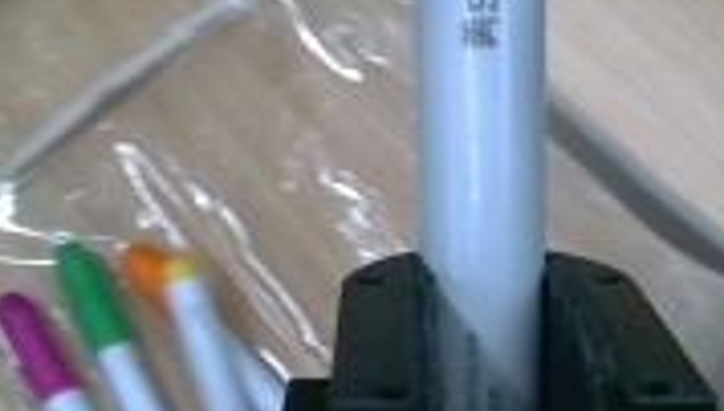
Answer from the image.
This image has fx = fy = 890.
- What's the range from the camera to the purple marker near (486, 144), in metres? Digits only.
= 0.106
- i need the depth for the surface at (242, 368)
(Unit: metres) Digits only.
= 0.327
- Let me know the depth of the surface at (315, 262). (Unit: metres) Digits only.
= 0.352
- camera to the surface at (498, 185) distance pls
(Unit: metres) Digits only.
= 0.105
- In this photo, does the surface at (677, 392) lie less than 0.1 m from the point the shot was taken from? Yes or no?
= Yes
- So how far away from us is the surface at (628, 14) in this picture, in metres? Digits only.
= 0.379
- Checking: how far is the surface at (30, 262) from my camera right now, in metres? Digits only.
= 0.359
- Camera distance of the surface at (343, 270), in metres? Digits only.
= 0.350
